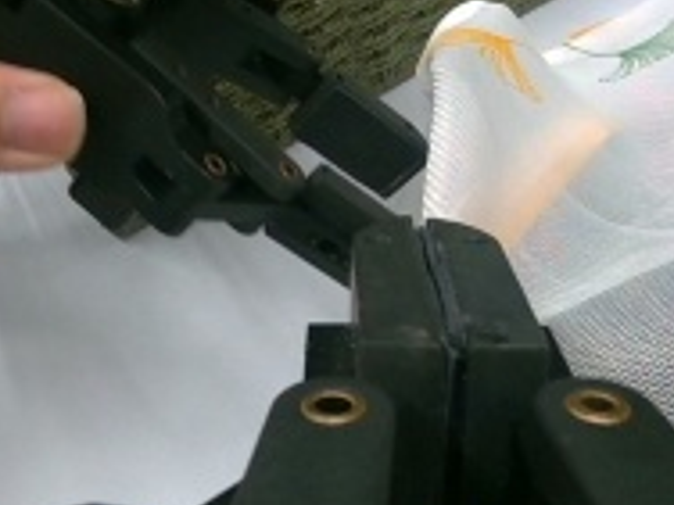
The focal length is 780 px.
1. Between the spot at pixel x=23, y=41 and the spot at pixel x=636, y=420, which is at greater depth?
the spot at pixel x=23, y=41
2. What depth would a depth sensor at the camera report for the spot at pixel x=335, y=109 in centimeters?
21.7 centimetres
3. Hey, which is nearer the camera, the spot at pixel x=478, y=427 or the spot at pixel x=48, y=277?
the spot at pixel x=478, y=427
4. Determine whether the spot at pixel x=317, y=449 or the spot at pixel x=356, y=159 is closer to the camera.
the spot at pixel x=317, y=449
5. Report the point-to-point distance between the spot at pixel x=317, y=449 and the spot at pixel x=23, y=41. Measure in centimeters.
12.5 centimetres
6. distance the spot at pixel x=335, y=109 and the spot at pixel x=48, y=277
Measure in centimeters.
17.3 centimetres
